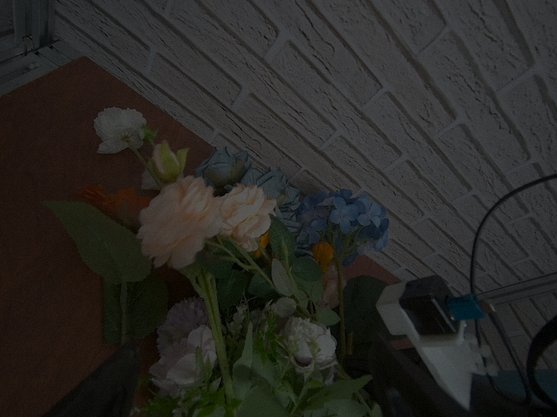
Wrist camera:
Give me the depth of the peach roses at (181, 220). 158 mm.
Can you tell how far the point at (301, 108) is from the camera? 424 mm.
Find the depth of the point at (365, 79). 394 mm.
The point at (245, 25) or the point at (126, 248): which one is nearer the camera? The point at (126, 248).
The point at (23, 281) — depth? 178 mm.
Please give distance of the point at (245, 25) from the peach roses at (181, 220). 317 mm.
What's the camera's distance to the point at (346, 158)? 489 mm.
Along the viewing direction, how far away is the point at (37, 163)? 229 mm.
